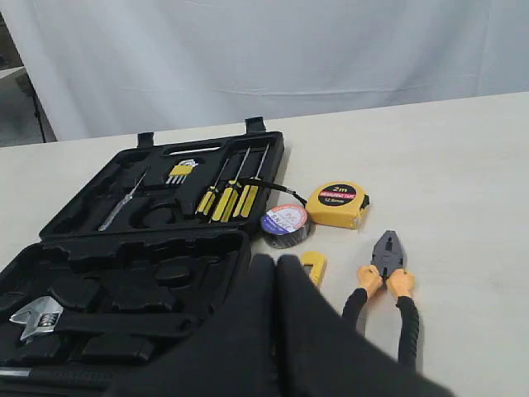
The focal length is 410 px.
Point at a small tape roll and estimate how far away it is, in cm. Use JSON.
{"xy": [285, 225], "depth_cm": 42.4}
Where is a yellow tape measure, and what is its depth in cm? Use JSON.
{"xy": [339, 203], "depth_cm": 43.0}
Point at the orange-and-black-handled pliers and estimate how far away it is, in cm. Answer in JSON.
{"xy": [384, 269], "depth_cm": 35.6}
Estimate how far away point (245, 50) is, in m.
0.931
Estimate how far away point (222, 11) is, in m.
0.890
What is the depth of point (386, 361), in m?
0.065
